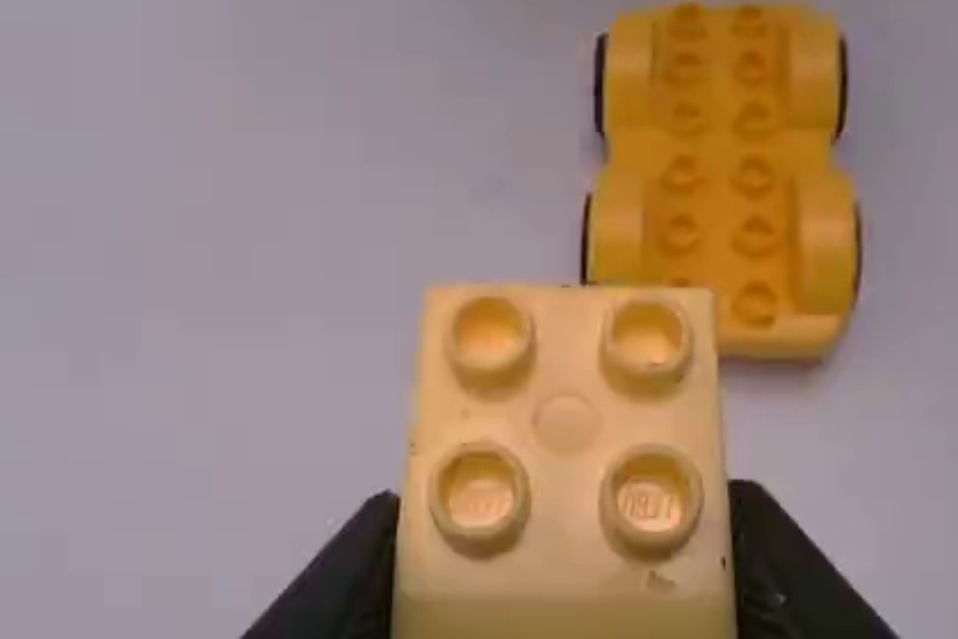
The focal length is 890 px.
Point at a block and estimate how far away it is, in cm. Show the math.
Pixel: (566, 583)
Edge pixels: (400, 519), (728, 519)
Span in pixels = 728 - 400 = 328 px
True span: about 3.2 cm
Distance = focal length * true span / span in pixels = 890 * 3.2 / 328 = 8.7 cm
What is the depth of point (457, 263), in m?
0.221
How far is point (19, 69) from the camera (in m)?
0.273
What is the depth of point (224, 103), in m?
0.257
